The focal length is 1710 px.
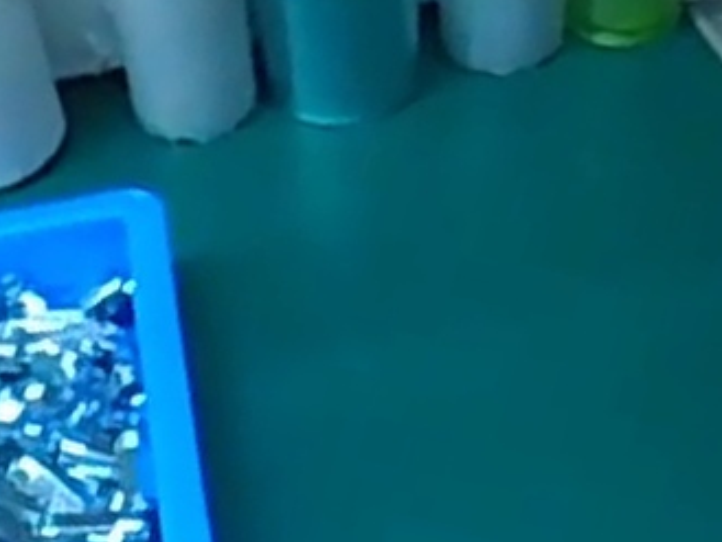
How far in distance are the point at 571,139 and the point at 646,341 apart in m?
0.085

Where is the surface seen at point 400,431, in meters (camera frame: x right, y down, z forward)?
(0.014, 0.055, 0.590)

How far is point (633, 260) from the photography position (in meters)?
0.609

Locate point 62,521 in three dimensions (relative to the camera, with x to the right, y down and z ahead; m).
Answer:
(-0.081, 0.068, 0.461)

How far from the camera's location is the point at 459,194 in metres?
0.641

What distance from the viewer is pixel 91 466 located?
485 millimetres

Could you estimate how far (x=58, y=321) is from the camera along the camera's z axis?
1.745 ft

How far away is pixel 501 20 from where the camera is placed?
25.23 inches

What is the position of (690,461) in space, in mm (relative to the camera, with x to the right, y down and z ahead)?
(110, 64, 571)

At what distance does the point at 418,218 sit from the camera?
2.106 ft

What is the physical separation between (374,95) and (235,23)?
6.5 cm

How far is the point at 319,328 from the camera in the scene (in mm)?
622

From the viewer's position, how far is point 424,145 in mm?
649

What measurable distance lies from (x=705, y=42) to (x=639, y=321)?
122 mm

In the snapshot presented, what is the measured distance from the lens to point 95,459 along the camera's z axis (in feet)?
1.598
